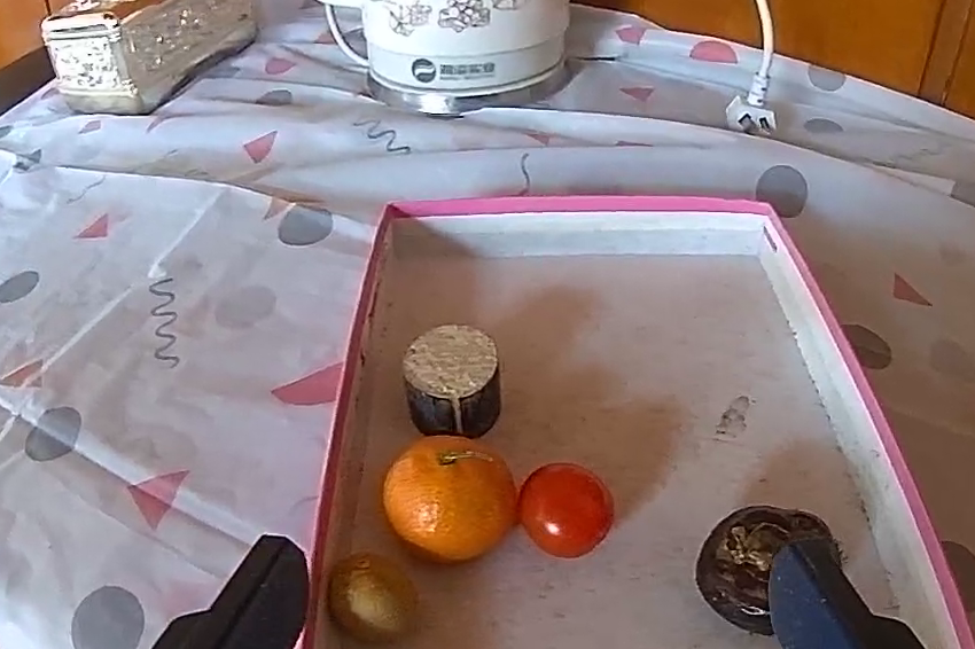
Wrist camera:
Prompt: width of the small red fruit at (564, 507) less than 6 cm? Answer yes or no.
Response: Yes

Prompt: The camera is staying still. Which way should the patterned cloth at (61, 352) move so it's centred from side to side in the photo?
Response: right

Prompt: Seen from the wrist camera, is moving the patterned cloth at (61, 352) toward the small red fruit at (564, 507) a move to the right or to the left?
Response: right

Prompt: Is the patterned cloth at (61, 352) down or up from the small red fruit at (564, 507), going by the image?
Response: up

